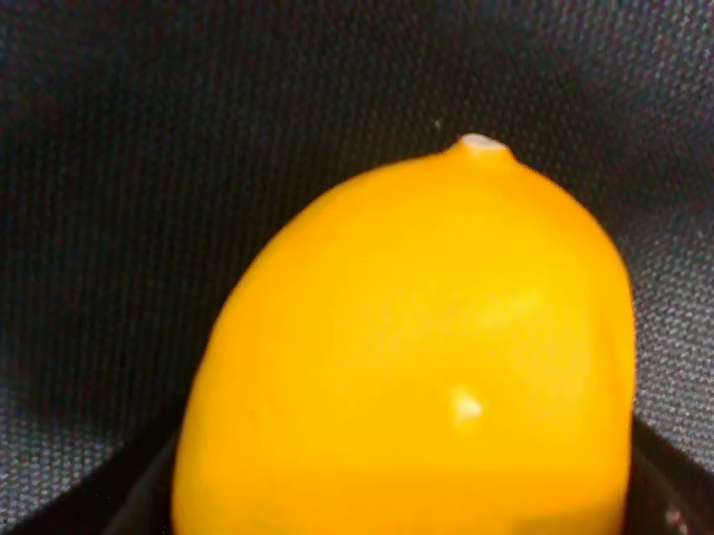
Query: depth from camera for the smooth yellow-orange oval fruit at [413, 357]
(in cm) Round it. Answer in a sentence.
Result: The estimated depth of the smooth yellow-orange oval fruit at [413, 357] from the camera is 7 cm.
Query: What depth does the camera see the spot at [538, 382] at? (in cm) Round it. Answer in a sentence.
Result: In this image, the depth of the spot at [538, 382] is roughly 7 cm.
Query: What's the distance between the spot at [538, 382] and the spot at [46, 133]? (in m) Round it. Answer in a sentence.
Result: The real-world distance between the spot at [538, 382] and the spot at [46, 133] is approximately 0.08 m.
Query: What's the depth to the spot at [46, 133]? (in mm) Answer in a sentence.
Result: The z-distance from the camera to the spot at [46, 133] is 107 mm.
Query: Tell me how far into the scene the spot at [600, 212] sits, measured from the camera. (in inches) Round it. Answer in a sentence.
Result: The distance from the camera to the spot at [600, 212] is 5 in.
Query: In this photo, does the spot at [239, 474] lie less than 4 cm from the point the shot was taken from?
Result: nope
